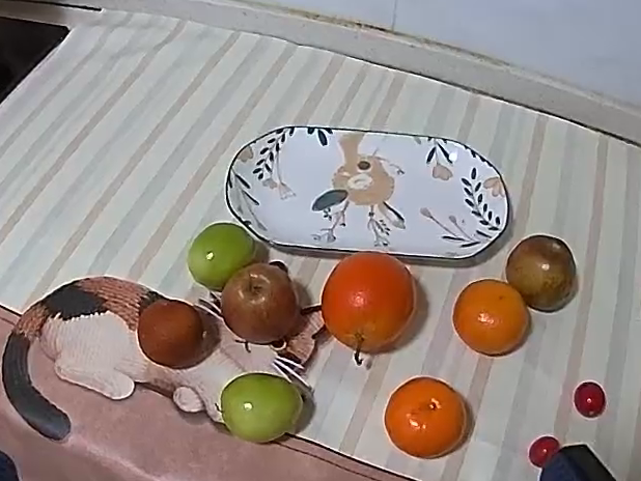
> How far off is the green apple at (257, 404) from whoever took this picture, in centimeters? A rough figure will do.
Approx. 46 centimeters.
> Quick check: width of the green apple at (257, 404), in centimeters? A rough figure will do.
Approx. 6 centimeters.
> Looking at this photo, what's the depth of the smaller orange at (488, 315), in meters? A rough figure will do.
Approx. 0.50 meters.
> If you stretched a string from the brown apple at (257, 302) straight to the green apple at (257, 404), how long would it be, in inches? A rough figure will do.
Approx. 3 inches.
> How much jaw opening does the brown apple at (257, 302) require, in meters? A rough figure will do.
Approx. 0.06 meters.
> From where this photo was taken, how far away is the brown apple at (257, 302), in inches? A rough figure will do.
Approx. 20 inches.
